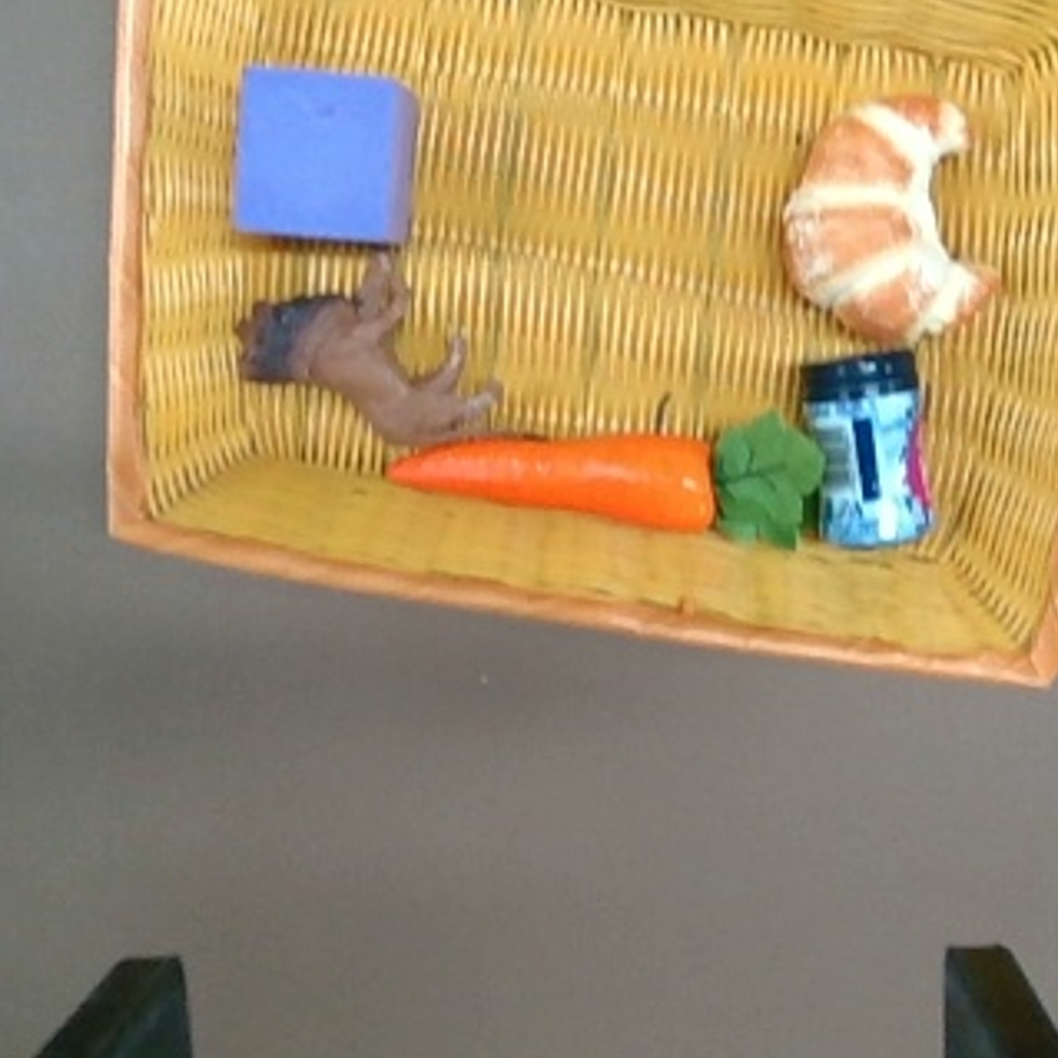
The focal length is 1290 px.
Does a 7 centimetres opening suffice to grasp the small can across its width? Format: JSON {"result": true}
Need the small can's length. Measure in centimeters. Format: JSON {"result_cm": 7.8}
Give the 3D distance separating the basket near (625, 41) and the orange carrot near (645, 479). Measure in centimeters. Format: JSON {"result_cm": 18.4}
